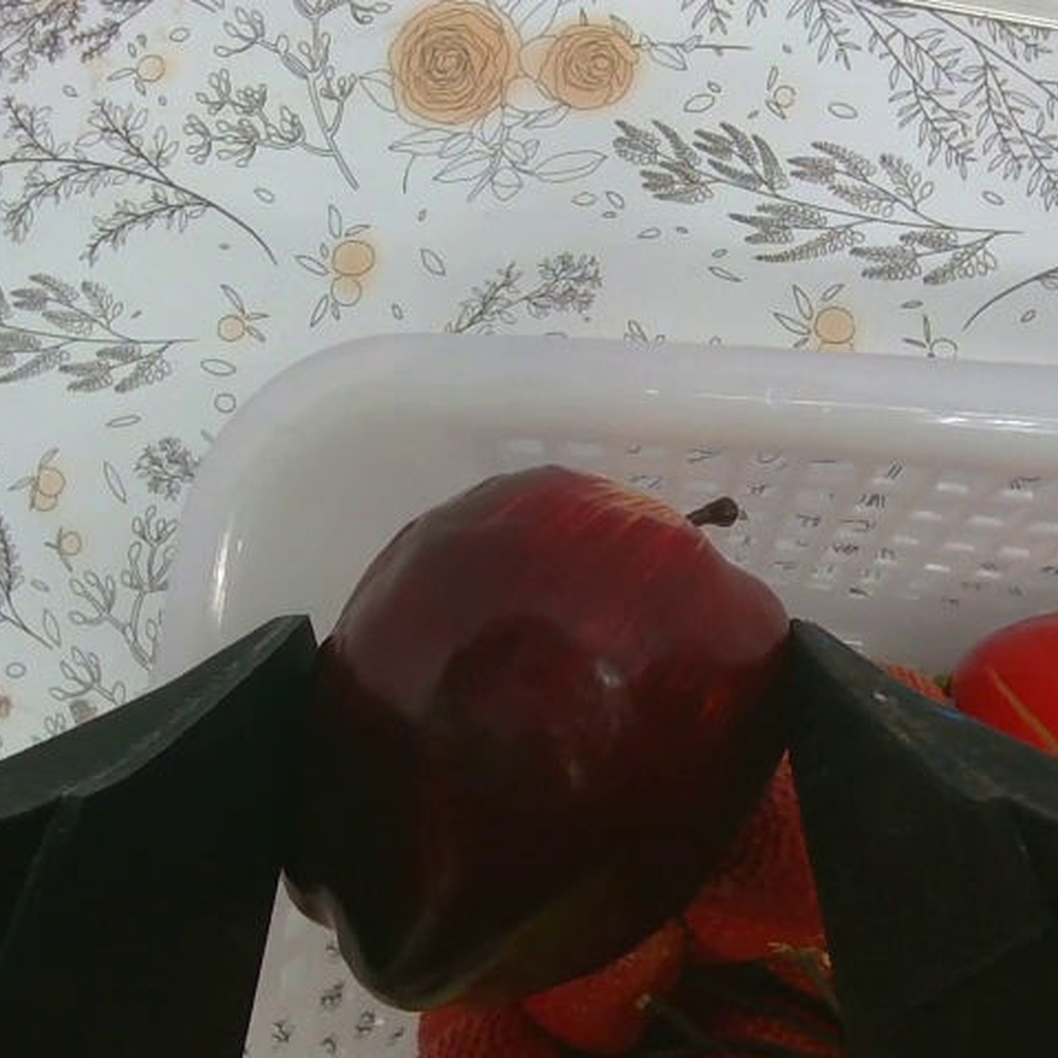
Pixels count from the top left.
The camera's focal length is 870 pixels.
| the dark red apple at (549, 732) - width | 0.066 meters |
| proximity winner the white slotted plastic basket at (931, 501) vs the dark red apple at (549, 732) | the dark red apple |
